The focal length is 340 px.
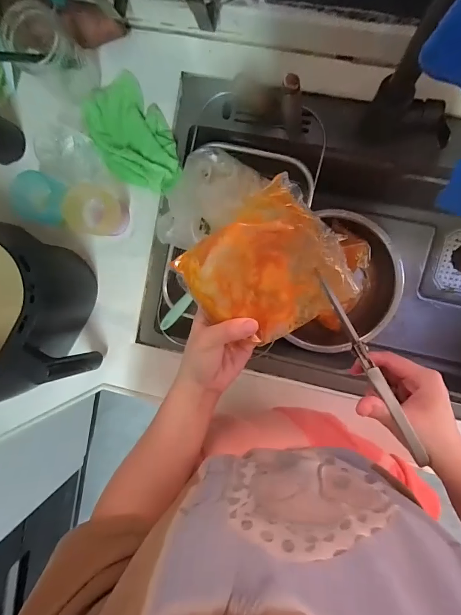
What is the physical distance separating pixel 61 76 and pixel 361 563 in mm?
719

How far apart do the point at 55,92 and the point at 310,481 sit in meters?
0.657

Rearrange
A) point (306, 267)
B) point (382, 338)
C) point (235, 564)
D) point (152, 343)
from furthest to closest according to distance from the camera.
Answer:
point (382, 338) → point (152, 343) → point (306, 267) → point (235, 564)

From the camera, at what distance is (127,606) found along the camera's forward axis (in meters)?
0.231

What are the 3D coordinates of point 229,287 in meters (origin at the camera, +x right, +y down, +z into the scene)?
(0.000, -0.019, 0.340)

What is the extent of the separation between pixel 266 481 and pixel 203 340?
0.146 metres

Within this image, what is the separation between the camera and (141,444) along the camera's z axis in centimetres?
38.0

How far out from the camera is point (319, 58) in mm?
523

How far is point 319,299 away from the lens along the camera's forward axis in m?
0.321

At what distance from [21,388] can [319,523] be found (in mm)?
456

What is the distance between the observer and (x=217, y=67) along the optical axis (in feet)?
1.795

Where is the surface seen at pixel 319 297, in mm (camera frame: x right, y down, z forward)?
(86, -9, 321)

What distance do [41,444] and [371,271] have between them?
3.659ft

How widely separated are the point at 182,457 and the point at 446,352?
624mm

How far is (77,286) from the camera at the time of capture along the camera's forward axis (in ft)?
1.787

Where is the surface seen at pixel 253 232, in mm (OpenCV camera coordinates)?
(22, -68, 313)

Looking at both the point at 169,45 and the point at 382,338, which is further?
the point at 382,338

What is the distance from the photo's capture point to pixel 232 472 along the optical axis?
1.056 ft

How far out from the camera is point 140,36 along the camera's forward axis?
0.553 meters

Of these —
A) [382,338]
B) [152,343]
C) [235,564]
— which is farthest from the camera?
[382,338]

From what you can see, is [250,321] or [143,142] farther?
[143,142]

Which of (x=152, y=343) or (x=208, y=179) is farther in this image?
(x=152, y=343)

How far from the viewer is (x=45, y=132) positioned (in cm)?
54.6
